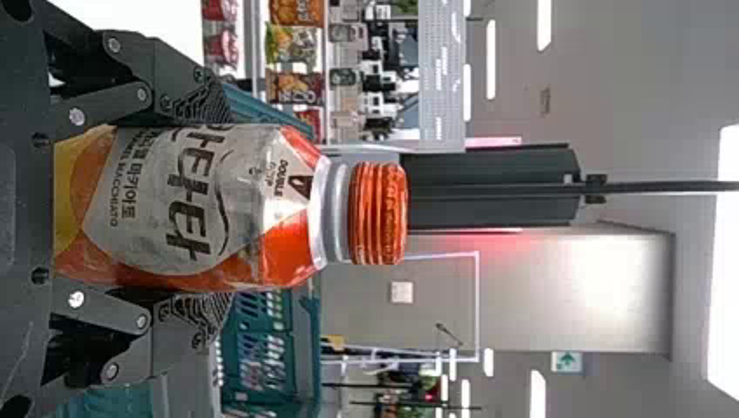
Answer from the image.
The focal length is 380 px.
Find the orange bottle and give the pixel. (201, 209)
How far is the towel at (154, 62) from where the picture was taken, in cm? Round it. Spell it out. towel not visible
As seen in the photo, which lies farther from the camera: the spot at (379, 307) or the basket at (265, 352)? the spot at (379, 307)
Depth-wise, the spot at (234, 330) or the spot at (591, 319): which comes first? the spot at (234, 330)
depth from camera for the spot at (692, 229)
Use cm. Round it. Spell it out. two hundred one centimetres
